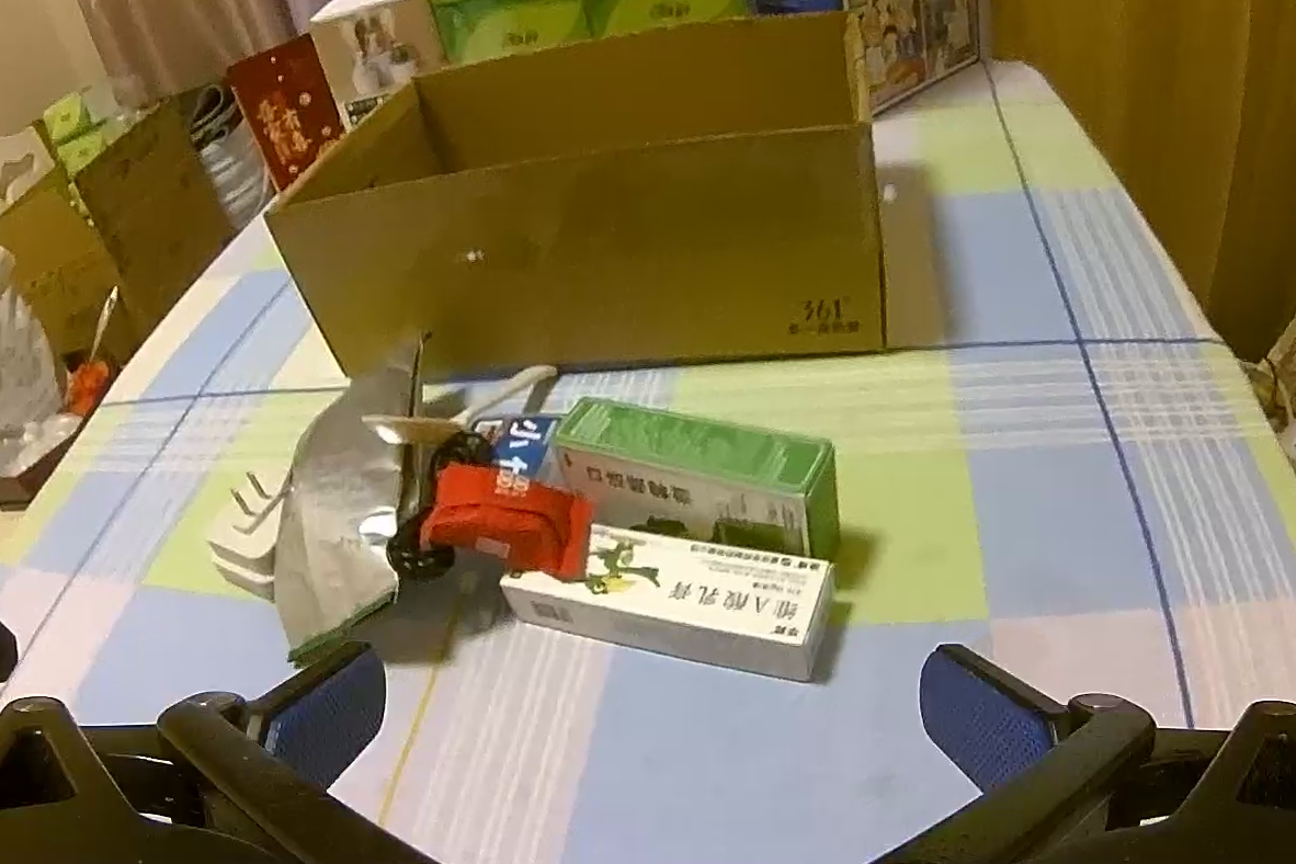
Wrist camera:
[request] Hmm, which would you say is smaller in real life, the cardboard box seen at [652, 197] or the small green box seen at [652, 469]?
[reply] The small green box
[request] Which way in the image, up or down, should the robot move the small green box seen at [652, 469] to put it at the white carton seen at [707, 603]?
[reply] Down
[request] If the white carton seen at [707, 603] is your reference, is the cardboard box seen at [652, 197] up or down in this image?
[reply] Up
